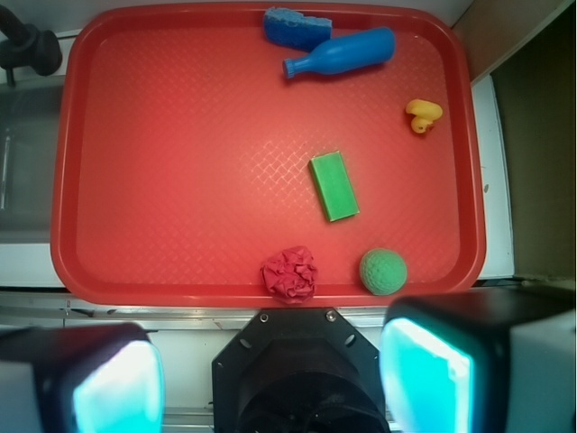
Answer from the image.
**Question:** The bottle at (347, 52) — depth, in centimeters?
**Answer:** 28.1

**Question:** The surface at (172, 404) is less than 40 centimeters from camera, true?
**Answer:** yes

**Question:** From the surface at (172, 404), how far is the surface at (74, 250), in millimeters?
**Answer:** 178

